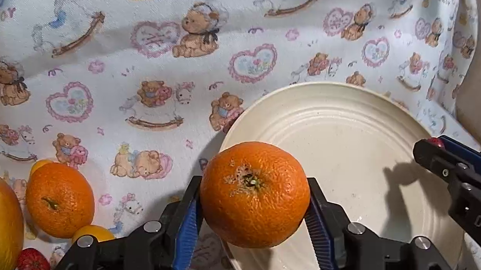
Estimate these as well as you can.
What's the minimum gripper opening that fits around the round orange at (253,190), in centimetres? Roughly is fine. 5 cm, roughly.
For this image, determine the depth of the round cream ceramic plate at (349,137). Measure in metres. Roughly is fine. 0.19 m, roughly.
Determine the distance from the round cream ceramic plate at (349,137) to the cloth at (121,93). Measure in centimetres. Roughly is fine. approx 18 cm
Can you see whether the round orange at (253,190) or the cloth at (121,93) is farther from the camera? The farther one is the cloth.
